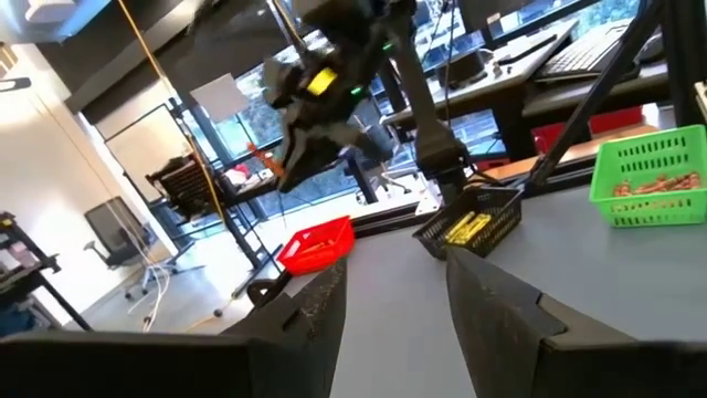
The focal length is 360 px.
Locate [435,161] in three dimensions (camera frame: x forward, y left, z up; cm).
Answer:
(64.6, -14.3, 7.3)

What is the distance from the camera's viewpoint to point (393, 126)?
1.17 meters

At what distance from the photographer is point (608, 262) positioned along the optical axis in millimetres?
421

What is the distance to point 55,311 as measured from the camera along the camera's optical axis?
10.770 ft

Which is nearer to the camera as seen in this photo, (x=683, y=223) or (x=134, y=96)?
(x=683, y=223)

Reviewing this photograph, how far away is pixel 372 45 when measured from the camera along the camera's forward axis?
366 millimetres

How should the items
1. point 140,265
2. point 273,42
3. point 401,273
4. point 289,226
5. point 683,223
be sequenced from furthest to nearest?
1. point 140,265
2. point 289,226
3. point 273,42
4. point 401,273
5. point 683,223

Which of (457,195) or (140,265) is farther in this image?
(140,265)

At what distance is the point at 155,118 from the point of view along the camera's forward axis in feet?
12.38

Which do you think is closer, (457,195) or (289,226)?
(457,195)

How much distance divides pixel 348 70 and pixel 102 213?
4439 millimetres

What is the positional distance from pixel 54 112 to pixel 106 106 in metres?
0.51

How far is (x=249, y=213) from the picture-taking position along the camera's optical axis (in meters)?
4.08

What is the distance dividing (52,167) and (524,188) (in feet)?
15.42

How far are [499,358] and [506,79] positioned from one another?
93.2 centimetres

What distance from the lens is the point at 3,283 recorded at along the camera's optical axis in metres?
2.39

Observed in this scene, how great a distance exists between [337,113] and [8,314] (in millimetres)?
3590

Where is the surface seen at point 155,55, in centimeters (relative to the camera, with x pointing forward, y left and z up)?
(356.2, 202.6, 147.3)

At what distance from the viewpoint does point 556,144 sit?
1.916 feet

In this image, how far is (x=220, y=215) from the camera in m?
2.57

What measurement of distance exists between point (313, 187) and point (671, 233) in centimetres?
351.6

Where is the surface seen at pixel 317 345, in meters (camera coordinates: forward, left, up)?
(0.069, 0.008, -0.028)

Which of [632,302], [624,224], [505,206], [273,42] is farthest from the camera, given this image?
[273,42]
